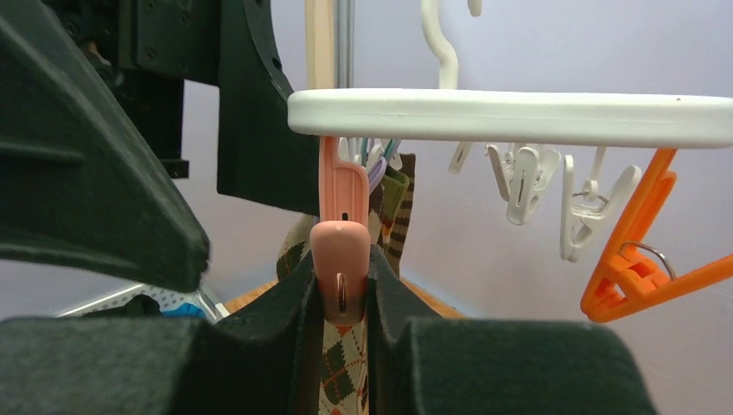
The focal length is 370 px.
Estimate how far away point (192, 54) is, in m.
0.157
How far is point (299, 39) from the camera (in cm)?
70.7
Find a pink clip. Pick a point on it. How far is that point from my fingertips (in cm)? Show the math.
Where the fingertips would meet: pixel (348, 254), depth ≈ 14.9 cm
Pink clip: pixel (340, 233), depth ≈ 10.1 cm
Ahead = object depth - fingertip depth = 10.1 - 14.9 = -4.8 cm
Right of the fingertips ≈ 0.0 cm
Down from the fingertips ≈ -1.2 cm
Straight-line distance = √(ahead² + right² + down²) = √((-4.8)² + 0.0² + (-1.2)²) = 4.9 cm
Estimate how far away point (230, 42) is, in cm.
16.5
